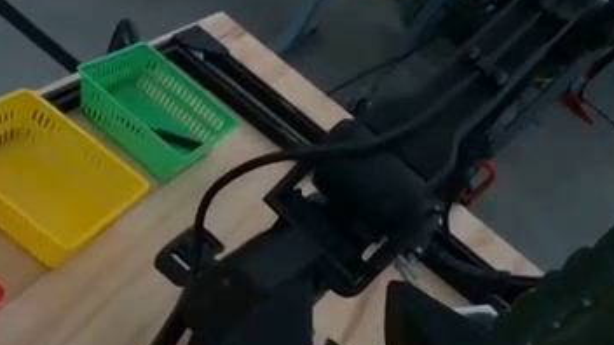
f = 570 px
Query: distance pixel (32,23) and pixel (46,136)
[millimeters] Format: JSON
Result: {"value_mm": 1572}
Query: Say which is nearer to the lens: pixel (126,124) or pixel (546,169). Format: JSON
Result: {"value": "pixel (126,124)"}
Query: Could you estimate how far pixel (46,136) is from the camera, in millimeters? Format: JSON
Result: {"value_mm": 551}
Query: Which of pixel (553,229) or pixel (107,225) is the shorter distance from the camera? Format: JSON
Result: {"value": "pixel (107,225)"}
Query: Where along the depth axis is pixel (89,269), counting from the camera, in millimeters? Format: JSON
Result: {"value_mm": 505}
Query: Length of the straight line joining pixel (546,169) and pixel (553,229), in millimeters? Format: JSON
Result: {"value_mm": 540}
